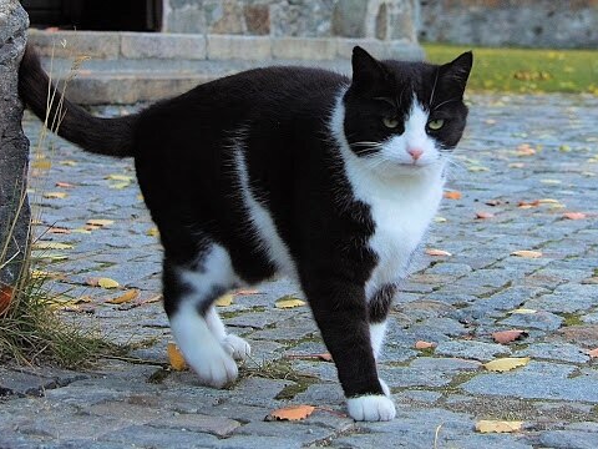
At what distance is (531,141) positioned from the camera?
980 centimetres

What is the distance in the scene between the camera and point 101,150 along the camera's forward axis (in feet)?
12.4

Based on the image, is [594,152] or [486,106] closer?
[594,152]

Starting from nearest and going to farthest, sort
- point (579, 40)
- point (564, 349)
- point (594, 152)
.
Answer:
point (564, 349), point (594, 152), point (579, 40)

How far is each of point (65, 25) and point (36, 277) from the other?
387 inches

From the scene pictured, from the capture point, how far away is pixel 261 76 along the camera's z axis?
12.1 ft

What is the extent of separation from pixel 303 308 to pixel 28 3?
10295 mm

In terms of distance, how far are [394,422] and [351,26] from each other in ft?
32.6

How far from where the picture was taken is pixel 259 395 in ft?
11.3

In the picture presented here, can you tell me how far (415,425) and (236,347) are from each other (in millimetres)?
815

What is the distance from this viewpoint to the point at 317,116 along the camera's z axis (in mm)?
3448

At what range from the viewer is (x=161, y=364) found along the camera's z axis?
3.76 m

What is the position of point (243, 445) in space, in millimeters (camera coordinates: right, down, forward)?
(-127, 508, 2937)

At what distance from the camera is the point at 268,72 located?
3707mm

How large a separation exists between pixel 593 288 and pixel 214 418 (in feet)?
7.17

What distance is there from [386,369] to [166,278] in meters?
0.70

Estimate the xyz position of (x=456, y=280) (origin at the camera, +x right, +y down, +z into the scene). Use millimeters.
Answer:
(626, 220, 5079)

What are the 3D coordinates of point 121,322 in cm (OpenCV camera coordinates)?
(-60, 33, 429)

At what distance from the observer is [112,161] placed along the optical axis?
8.36 m

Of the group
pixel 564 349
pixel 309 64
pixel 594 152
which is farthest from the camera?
pixel 309 64

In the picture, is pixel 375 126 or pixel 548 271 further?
pixel 548 271

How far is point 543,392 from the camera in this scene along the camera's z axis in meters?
3.49

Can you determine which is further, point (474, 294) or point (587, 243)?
point (587, 243)
